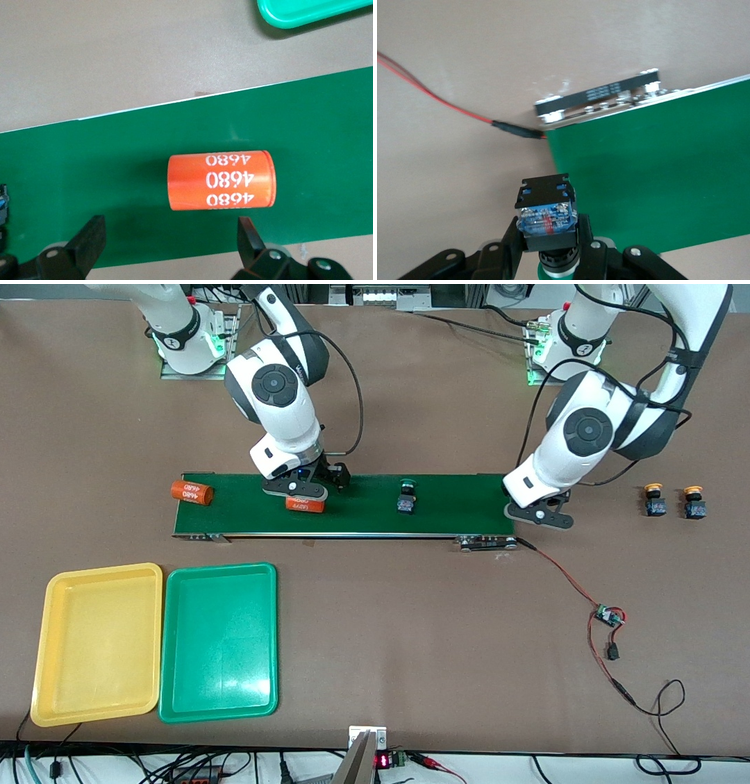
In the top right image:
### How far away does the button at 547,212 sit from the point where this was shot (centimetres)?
About 12.9 cm

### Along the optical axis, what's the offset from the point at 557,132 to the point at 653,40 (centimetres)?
About 4.0 cm

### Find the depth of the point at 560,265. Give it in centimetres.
About 14.7 cm

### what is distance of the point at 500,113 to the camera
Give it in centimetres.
About 26.5 cm

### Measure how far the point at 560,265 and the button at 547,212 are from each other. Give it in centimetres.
About 4.5 cm

